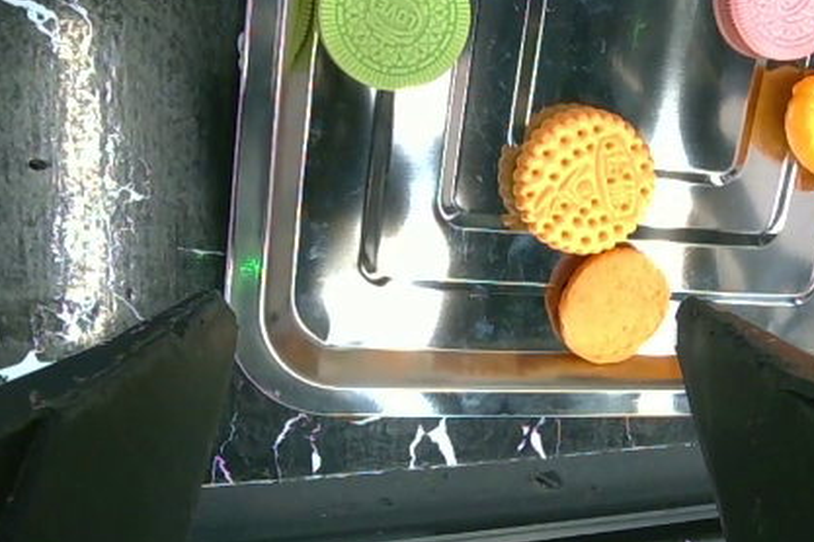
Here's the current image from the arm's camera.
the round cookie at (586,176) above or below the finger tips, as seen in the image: above
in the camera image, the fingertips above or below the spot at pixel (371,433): above
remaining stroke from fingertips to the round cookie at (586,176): 0.084 m
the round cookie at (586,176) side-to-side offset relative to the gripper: right 0.039 m
